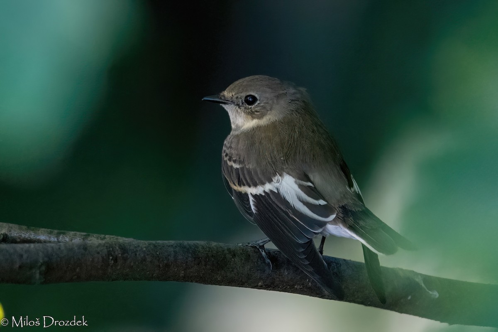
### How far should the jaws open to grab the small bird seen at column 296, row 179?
48 millimeters

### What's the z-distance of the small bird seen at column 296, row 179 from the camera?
293 millimeters

